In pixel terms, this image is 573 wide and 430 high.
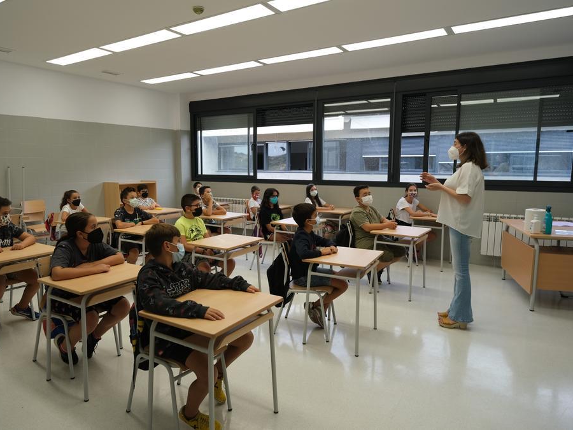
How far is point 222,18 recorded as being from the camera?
4.41m

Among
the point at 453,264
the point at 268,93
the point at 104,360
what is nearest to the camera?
the point at 104,360

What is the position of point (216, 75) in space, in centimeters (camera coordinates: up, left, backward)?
(247, 125, -721)

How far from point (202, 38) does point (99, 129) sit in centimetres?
358

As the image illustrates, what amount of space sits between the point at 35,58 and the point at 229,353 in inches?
224

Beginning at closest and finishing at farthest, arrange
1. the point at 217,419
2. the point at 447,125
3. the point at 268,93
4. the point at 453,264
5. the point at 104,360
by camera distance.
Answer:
the point at 217,419 < the point at 104,360 < the point at 453,264 < the point at 447,125 < the point at 268,93

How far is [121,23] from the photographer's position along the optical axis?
442cm

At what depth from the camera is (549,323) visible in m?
4.14

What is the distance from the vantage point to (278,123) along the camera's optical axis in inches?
327

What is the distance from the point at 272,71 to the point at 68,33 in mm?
3234

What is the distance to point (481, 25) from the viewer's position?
4826 millimetres

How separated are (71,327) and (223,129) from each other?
6.77 m

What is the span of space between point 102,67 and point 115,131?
1.57 m

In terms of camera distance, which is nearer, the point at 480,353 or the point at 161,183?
the point at 480,353

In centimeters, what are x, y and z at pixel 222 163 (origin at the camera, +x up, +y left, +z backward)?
(117, 147, -924)

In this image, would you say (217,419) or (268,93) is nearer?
(217,419)

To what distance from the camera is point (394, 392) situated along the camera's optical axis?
112 inches

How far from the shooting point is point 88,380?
2868mm

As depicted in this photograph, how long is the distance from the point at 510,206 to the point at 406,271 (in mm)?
1825

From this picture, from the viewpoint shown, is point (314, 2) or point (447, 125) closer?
point (314, 2)

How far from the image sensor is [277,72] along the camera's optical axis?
7.05 metres

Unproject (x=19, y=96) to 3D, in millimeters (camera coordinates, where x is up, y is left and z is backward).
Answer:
(1883, 4249, -6274)

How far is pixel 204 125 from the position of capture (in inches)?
367
